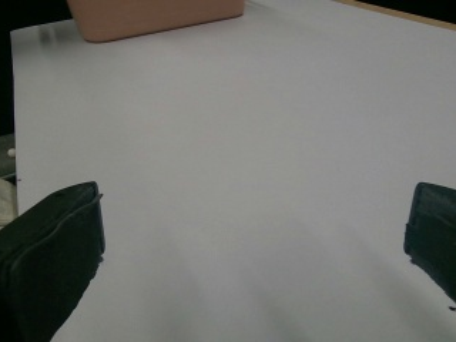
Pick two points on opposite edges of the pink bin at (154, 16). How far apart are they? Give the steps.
Actual span ~ 19.7 cm
Edges: (74, 21), (218, 21)
Apparent span = 218 - 74 = 144 px
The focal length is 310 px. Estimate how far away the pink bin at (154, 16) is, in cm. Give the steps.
Distance = focal length * actual span / apparent span = 310 * 19.7 / 144 = 42.4 cm
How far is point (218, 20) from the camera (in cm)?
46.6
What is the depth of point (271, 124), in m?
0.251
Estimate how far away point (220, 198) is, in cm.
18.9
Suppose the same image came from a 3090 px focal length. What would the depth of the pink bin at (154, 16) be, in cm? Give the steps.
Distance = focal length * actual span / apparent span = 3090 * 19.7 / 144 = 422.7 cm
